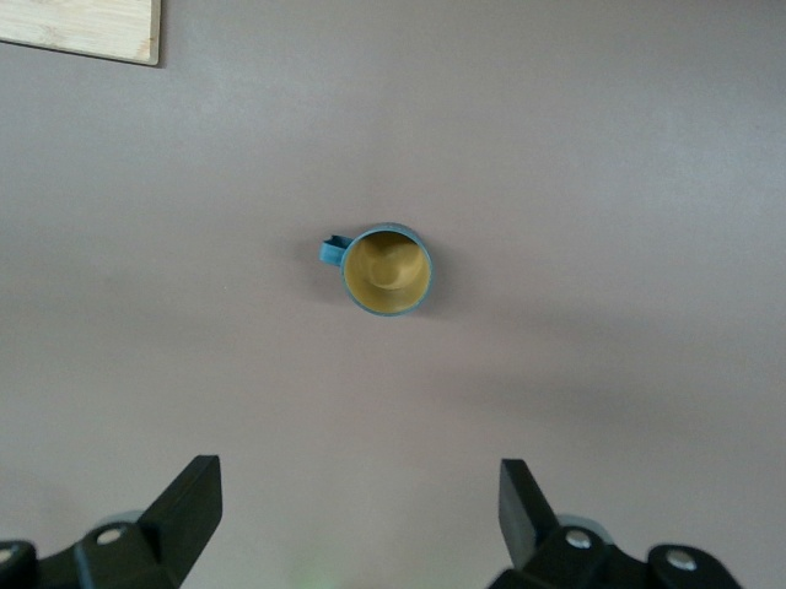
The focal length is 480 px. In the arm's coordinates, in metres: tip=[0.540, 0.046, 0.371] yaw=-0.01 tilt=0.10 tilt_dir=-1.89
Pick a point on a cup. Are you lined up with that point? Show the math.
Cup: at (386, 266)
Spot straight below the gripper: (393, 279)
Error right in the picture ≈ -0.008 m
Error up in the picture ≈ 0.014 m
Picture right, in the arm's axes = (cos(yaw), sin(yaw)) = (cos(-0.01), sin(-0.01)) = (1.000, -0.010)
Picture up, in the arm's axes = (-sin(yaw), cos(yaw)) = (0.010, 1.000)
Move = error right × picture right + error up × picture up = -0.008 × (1.000, -0.010) + 0.014 × (0.010, 1.000) = (-0.008, 0.014) m
Goal = tip + move = (0.540, 0.046) + (-0.008, 0.014) = (0.532, 0.060) m
Length of the move = √((-0.008)² + 0.014²) = 0.016 m
Lined up (within 0.02 m)? 0.016 < 0.02, so yes
